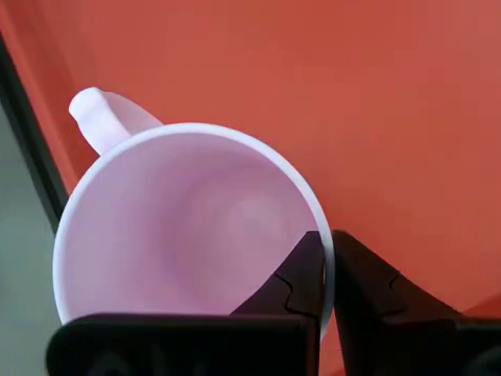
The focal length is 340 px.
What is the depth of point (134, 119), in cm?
12.9
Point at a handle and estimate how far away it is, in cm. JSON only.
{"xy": [109, 116], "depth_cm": 12.1}
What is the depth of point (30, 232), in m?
0.233
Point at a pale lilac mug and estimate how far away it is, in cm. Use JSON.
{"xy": [192, 209], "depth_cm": 15.1}
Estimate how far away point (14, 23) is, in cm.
22.8
